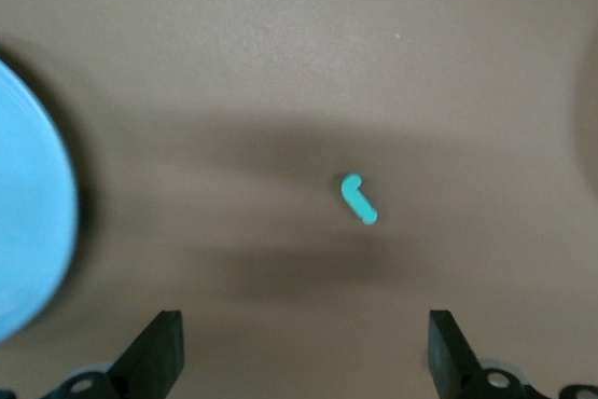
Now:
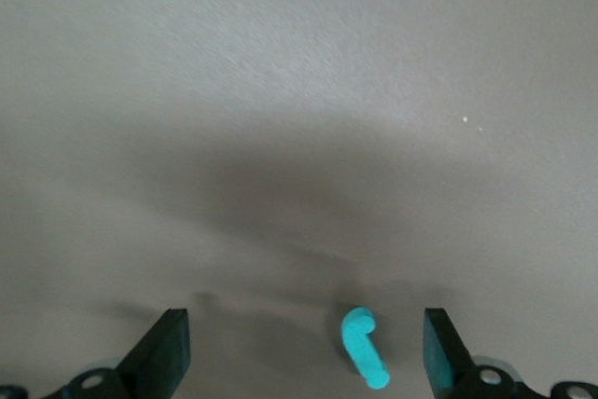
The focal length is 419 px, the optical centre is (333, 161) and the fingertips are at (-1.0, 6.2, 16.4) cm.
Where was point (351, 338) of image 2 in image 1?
[348, 192]
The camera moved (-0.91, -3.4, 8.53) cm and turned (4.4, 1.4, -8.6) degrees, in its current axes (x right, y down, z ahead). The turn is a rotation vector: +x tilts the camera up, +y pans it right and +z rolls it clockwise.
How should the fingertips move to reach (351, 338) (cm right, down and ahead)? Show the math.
Match in image 1: (348, 192)
Lens distortion: small
With the camera's turn undone = (348, 192) rotated by (-4.4, -1.4, 8.6) degrees = (331, 226)
Parallax in y = 226 − 338 = -112 px
Pixels from centre = 226 − 161 = 65 px
Depth = (focal length × move down − pixels from centre × move ahead) / parallax = (419 × (-3.4) − 65 × 8.53) / (-112) = (-1424.6 − 554.45) / (-112) = -1979.05 / (-112) = 17.7 cm
Right of the camera = (x − centre x) × depth / focal length = (351 − 333) × 17.7 / 419 = 0.8 cm
Down from the camera = (y − centre y) × depth / focal length = (338 − 161) × 17.7 / 419 = 7.5 cm
From the fingertips = (right, down, depth) − fingertips = (0.8, 7.5, 17.7) − (-1.0, 6.2, 16.4) = (1.8, 1.3, 1.3) cm
Between the fingers? maybe
